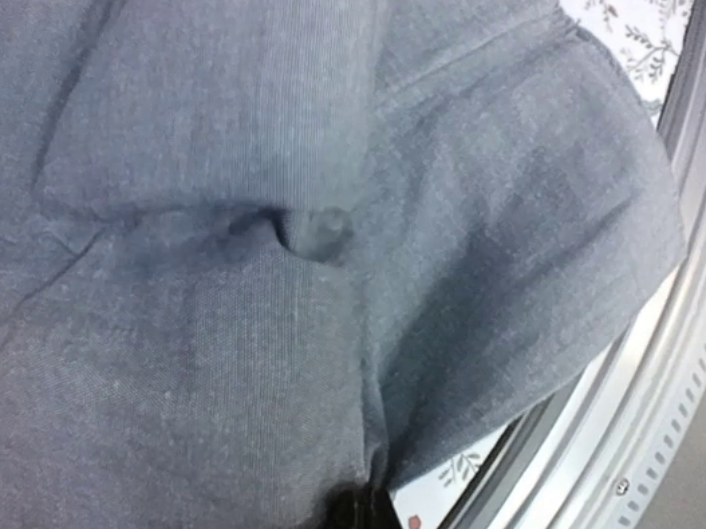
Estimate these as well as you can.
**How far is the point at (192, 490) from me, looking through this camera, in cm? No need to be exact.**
10 centimeters, roughly.

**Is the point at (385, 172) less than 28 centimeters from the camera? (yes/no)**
Yes.

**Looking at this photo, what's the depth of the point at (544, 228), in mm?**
The camera is 134 millimeters from the point at (544, 228).

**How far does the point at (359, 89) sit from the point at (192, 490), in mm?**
About 119 millimeters, straight-line.

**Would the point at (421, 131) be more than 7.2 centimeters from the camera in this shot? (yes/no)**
Yes.

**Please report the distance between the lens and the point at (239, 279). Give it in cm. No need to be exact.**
About 12 centimeters from the camera.

